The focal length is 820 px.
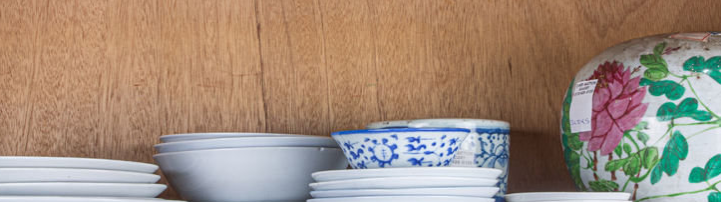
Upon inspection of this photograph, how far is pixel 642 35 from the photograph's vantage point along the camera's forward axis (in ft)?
3.64

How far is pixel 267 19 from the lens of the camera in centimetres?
109

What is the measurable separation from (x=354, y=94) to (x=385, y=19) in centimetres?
11

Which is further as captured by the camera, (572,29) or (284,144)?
(572,29)

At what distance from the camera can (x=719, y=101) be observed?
2.77ft

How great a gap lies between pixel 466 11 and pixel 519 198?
37cm

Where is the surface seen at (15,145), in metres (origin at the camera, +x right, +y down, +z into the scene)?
(-0.44, 0.06, 1.02)

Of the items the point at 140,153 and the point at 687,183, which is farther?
the point at 140,153

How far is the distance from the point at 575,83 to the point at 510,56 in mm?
178

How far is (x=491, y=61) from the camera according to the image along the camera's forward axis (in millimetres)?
1095

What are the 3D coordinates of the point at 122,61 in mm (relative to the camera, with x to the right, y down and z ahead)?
(-313, -52, 1056)

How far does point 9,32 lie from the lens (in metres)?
1.04

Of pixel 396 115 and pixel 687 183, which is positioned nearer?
pixel 687 183

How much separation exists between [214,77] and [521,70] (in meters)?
0.41

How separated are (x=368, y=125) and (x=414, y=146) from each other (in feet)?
0.50

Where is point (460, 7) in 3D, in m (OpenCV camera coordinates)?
(0.13, -0.13, 1.11)

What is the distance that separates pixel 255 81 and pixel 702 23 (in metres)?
0.60

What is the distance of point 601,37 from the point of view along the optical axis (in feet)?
3.63

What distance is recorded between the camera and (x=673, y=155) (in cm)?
85

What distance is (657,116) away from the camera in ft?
2.80

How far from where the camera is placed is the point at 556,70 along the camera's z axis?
43.3 inches
